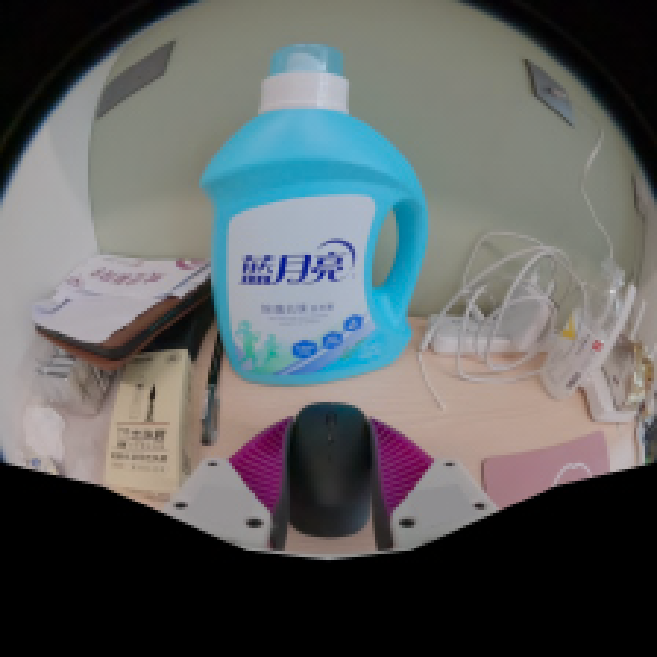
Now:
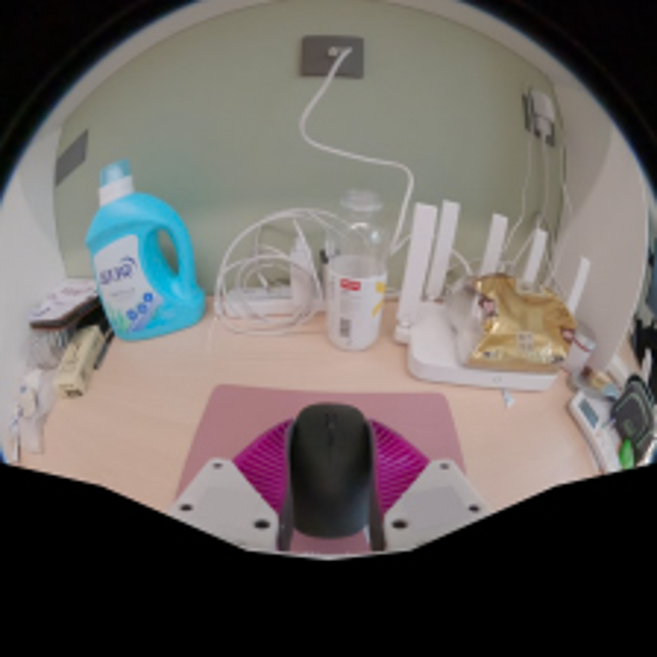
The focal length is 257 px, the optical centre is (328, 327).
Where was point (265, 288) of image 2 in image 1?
[476, 319]
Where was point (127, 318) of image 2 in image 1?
[290, 353]
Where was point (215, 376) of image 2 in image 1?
[474, 449]
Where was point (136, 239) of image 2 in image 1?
[372, 207]
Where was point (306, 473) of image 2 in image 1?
on the gripper
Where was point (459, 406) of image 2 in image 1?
[608, 439]
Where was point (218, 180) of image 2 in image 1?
[446, 161]
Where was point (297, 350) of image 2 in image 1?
[528, 402]
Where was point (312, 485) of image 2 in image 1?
on the gripper
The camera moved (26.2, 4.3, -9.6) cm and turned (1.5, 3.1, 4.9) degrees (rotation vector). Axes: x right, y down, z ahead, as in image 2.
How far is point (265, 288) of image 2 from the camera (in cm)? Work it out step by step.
Same point in image 1: (476, 319)
Lens distortion: too large to triangulate
Depth by eye ≈ 38.4 cm
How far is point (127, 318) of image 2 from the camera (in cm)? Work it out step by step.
Same point in image 1: (290, 353)
Lens distortion: too large to triangulate
Depth by eye ≈ 29.4 cm
